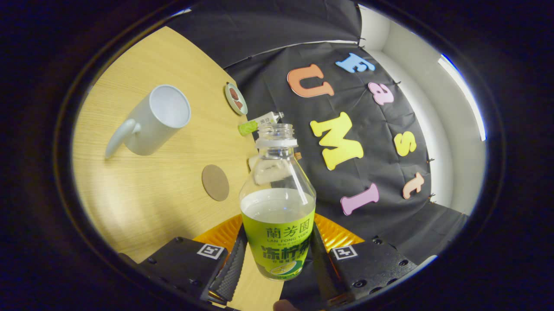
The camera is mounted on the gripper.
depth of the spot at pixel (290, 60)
795mm
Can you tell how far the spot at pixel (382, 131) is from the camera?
807mm
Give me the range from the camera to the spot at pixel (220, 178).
377mm
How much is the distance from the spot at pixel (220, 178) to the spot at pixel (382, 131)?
1061mm
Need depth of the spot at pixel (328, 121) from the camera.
840mm
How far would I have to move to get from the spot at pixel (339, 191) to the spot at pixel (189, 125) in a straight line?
869mm
